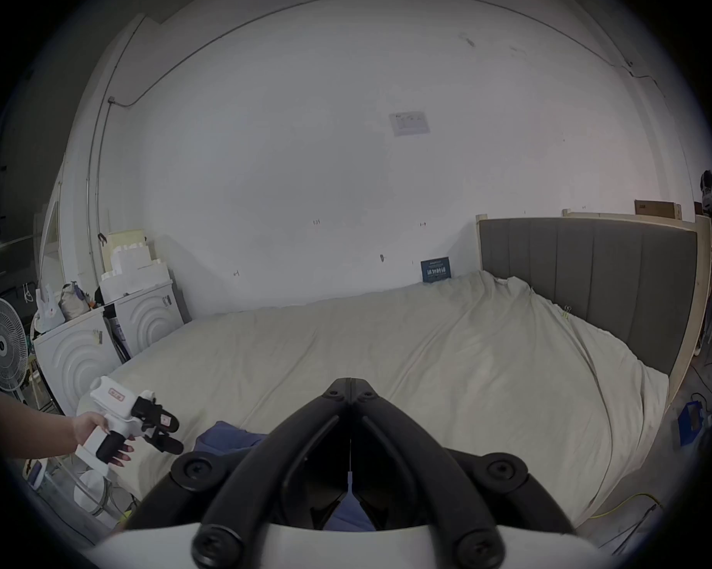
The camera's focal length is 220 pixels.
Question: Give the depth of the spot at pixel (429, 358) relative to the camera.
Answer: about 20.0 inches

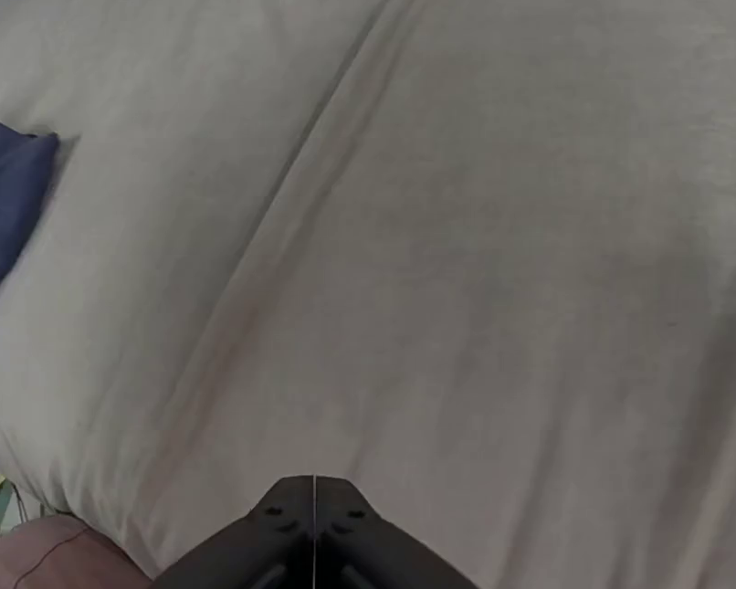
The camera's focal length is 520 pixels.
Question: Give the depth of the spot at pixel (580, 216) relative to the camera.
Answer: about 8.3 inches

